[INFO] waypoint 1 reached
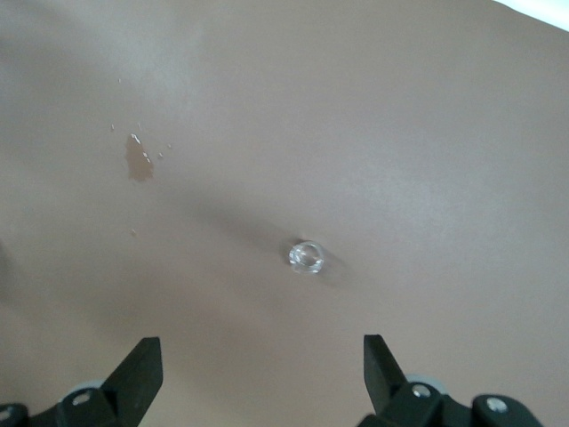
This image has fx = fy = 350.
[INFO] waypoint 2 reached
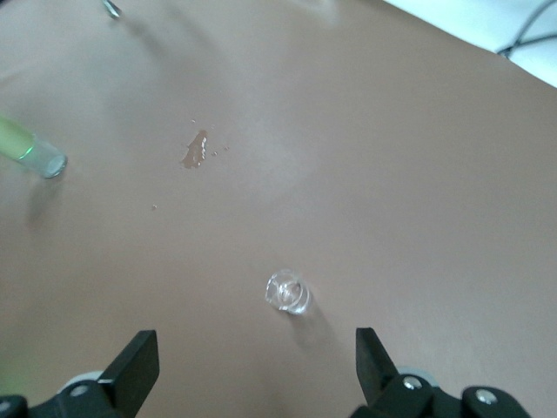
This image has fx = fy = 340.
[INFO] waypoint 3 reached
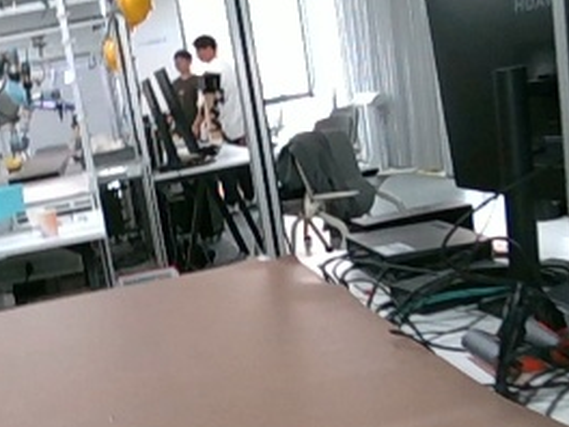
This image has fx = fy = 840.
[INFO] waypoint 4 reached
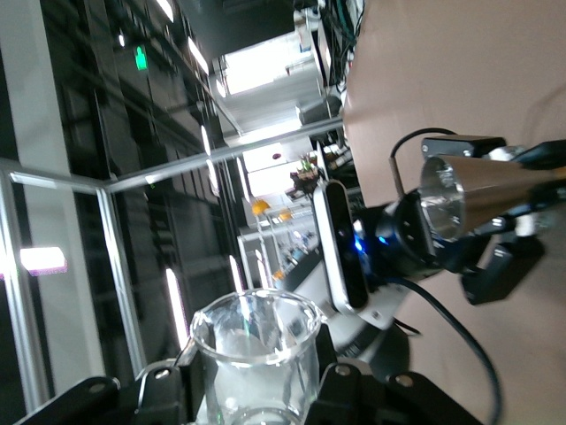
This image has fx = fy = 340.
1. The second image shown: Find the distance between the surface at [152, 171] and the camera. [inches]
27.1
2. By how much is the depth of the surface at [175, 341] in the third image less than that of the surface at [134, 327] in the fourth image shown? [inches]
11.8
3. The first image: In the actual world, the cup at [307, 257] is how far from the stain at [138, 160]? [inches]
14.2
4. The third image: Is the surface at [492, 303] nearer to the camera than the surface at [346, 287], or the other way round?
surface at [492, 303]
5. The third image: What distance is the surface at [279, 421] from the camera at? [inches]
35.3
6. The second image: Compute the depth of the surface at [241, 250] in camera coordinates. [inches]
21.4
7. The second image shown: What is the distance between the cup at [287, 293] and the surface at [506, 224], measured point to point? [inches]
12.0
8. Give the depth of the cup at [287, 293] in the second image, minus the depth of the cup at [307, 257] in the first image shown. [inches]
-4.3
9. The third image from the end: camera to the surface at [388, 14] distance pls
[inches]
25.9
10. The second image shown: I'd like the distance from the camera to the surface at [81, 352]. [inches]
22.1
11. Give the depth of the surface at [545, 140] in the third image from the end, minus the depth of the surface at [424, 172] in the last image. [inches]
10.1
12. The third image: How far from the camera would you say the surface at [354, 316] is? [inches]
49.1
